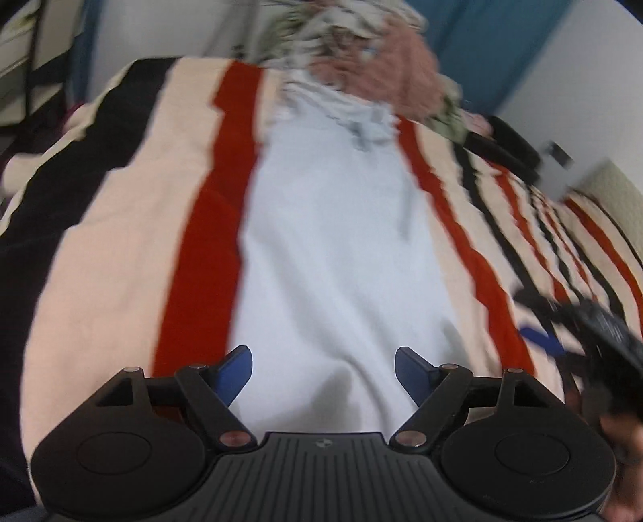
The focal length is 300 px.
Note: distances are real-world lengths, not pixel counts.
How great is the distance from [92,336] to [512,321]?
520 mm

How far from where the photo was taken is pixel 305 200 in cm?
33.3

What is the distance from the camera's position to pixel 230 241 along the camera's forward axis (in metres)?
0.270

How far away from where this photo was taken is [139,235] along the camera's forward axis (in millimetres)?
228

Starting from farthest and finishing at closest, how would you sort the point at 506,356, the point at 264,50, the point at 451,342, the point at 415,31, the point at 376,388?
the point at 264,50
the point at 415,31
the point at 506,356
the point at 451,342
the point at 376,388

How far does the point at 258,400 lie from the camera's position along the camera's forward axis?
0.196m

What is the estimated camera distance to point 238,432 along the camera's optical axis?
0.062 metres

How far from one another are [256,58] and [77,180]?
56.79 inches

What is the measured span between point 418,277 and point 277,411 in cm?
21.6

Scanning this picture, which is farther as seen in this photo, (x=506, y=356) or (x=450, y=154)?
(x=450, y=154)

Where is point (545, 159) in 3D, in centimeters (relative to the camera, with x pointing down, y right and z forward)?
(-78.5, 142.5, 142.4)

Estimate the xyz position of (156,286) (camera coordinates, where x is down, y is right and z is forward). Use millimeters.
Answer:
(4, -136, 215)

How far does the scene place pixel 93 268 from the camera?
0.189m

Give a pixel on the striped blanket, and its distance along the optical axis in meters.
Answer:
(121, 249), 0.212 meters

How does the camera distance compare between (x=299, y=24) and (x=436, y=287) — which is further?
(x=299, y=24)

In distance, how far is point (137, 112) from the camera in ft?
0.997

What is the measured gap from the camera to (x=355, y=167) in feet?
1.406

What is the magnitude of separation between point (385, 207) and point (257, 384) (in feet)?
0.942

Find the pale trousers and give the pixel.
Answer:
[338,249]
